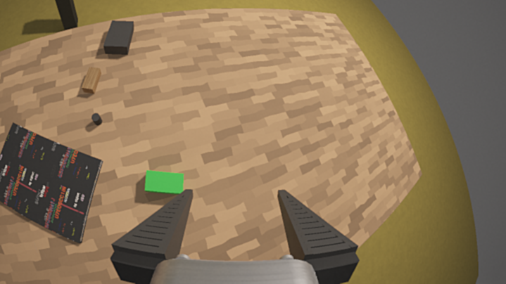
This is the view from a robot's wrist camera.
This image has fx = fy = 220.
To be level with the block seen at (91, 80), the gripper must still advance twenty-seven centimetres.
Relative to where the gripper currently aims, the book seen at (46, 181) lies thirty-three centimetres left and ten centimetres down.
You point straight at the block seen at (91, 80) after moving twenty-nine centimetres left and six centimetres up.
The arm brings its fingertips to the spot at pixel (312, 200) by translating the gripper seventeen centimetres right, twenty-one centimetres down and twenty-eight centimetres forward.
